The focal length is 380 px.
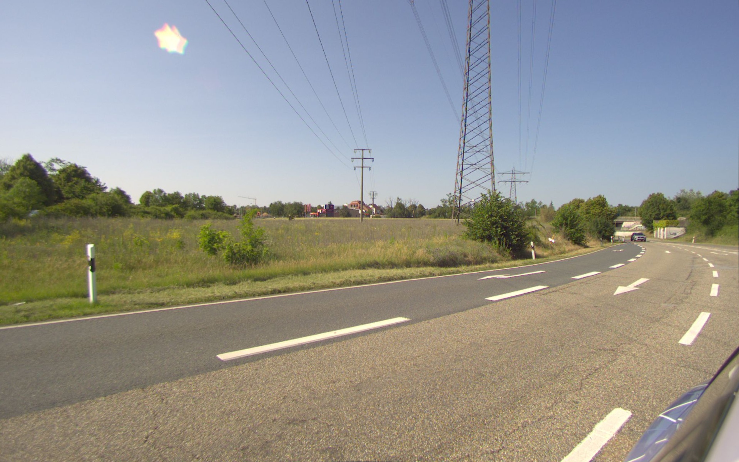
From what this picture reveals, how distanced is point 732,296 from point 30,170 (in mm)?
97918

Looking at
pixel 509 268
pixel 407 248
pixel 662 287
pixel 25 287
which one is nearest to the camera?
pixel 25 287

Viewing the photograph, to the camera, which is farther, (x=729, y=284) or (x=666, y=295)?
(x=729, y=284)

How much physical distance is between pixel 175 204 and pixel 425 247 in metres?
68.3

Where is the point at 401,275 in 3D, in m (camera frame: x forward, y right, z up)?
(11.93, 1.15, -1.45)

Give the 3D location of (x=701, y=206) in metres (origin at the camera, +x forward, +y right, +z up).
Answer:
(71.01, 62.65, 3.49)

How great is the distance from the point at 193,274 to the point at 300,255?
4938 mm

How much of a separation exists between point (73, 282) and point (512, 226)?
21.9 m

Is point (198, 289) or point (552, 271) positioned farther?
point (552, 271)

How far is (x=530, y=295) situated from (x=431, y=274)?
4196 millimetres

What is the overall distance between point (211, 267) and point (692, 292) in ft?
43.3

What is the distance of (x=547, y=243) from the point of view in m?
30.9

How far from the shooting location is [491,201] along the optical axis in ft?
82.0

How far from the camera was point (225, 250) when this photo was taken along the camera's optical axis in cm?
1289

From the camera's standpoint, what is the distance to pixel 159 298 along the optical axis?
8134 millimetres

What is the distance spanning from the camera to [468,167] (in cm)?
6334

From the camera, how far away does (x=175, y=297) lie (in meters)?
8.04

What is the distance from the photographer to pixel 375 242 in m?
20.8

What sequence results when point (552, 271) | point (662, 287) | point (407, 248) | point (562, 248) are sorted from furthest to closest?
1. point (562, 248)
2. point (407, 248)
3. point (552, 271)
4. point (662, 287)

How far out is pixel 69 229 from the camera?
21.6m

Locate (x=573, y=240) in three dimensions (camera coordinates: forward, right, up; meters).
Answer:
(42.59, 23.30, -1.44)

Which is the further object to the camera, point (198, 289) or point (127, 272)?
point (127, 272)

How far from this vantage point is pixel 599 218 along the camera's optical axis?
64606 millimetres
